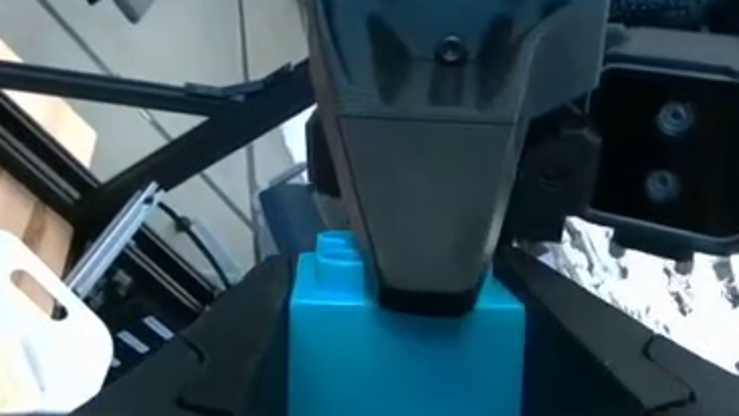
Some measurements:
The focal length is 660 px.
- What's the depth of the brick @ (x=404, y=360) in this frame?
(A) 0.087 metres (B) 0.178 metres (C) 0.043 metres
- A
- I'd like the distance from the camera to point (x=348, y=368).
(A) 0.087 metres (B) 0.189 metres
- A
- If I'm looking through this camera, how far away is point (x=608, y=144)?
(A) 0.176 metres (B) 0.082 metres
- A
- What's the front-to-back distance from point (x=463, y=412) to point (x=221, y=279), relative to the camera?
(A) 1.373 metres (B) 0.813 metres
- B
- So is point (x=69, y=370) further from the camera than 0.3 metres, would you say?
(A) Yes (B) No
- A
- How far from the camera would you say point (x=402, y=71) is?
(A) 0.017 metres (B) 0.032 metres (C) 0.060 metres (D) 0.115 metres
- D
